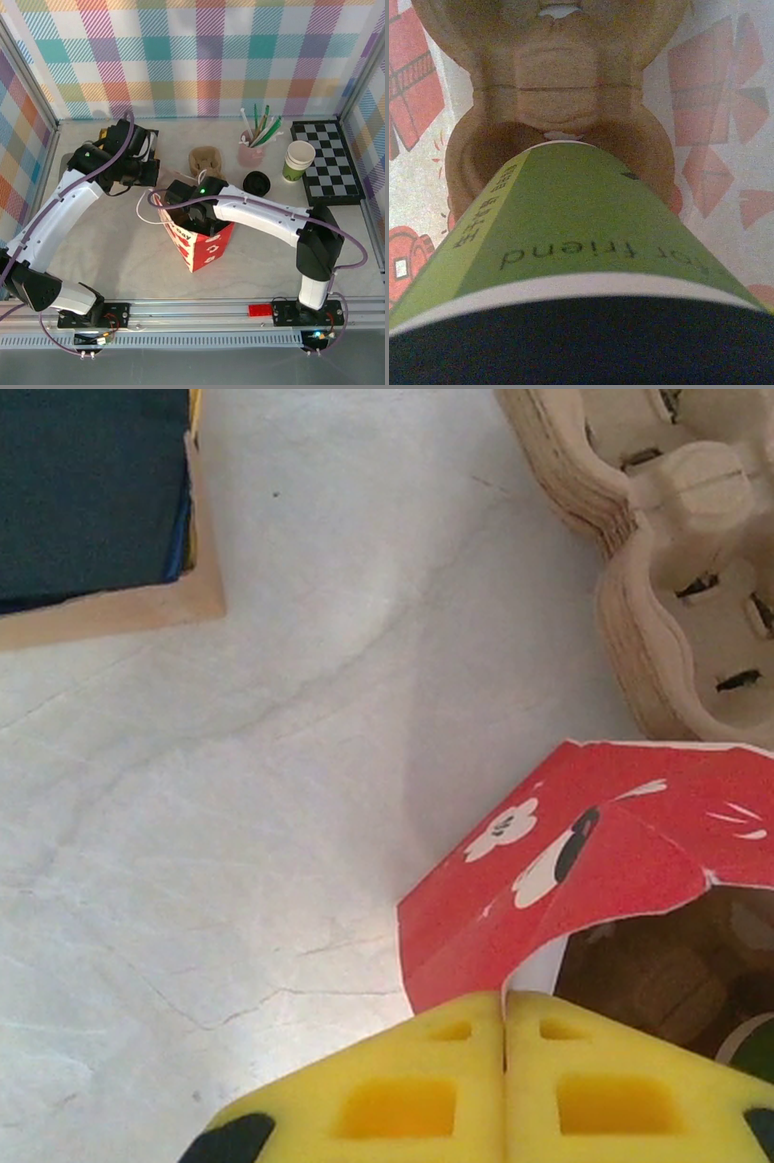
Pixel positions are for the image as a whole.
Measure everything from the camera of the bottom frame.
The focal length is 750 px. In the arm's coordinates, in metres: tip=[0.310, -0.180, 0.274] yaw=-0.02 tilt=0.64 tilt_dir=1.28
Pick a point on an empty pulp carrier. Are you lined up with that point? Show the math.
Empty pulp carrier: at (699, 560)
Going straight down, the gripper lands at: (393, 915)
Offset right in the image ≈ 0.124 m
Offset up in the image ≈ 0.151 m
Image right, in the arm's axes = (cos(yaw), sin(yaw)) = (cos(-0.02), sin(-0.02)) = (1.000, -0.020)
Image up, in the arm's axes = (-sin(yaw), cos(yaw)) = (0.020, 1.000)
Move = offset right × image right + offset up × image up = 0.124 × (1.000, -0.020) + 0.151 × (0.020, 1.000) = (0.127, 0.149) m
Goal = tip + move = (0.310, -0.180) + (0.127, 0.149) = (0.437, -0.031) m
Length of the move = √(0.127² + 0.149²) = 0.196 m
Lined up (within 0.02 m)? 0.196 ≥ 0.02, so no
